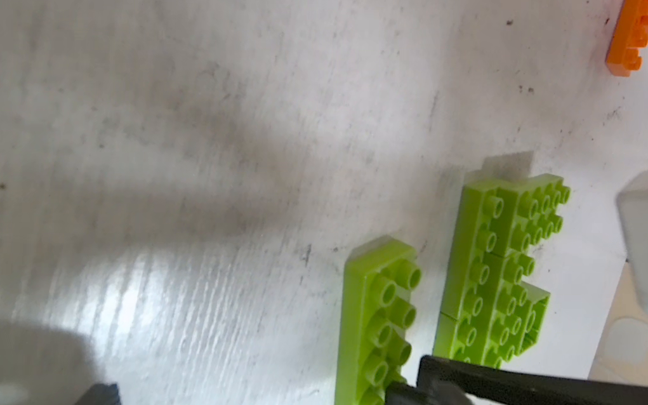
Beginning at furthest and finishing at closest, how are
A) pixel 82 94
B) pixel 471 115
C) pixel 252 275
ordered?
pixel 471 115, pixel 252 275, pixel 82 94

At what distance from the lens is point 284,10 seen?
10.6 centimetres

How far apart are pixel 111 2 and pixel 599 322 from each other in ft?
2.15

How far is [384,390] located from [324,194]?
84 millimetres

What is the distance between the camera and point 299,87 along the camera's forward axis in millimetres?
117

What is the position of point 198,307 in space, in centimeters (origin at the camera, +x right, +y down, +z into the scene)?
(-3.4, 2.6, 11.3)

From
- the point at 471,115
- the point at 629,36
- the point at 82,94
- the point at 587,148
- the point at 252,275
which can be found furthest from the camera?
the point at 587,148

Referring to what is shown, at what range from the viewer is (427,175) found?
18.2cm

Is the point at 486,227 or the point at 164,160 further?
the point at 486,227

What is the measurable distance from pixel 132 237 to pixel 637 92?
473mm

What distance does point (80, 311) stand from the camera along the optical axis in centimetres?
8.9

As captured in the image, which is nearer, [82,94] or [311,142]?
[82,94]

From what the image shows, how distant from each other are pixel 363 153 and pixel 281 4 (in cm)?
5.8

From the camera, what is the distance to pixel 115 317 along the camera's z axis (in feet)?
0.31

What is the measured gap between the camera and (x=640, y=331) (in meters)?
0.67

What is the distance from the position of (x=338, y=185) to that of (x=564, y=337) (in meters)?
0.41

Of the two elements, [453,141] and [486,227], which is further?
[486,227]

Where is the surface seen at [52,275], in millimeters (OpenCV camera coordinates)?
(-56, 14, 83)

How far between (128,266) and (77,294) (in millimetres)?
12

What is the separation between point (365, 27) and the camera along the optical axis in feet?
0.43

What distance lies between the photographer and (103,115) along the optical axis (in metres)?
0.08

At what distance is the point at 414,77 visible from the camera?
156 millimetres

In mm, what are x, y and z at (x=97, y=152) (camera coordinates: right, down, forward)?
(-47, -10, 82)
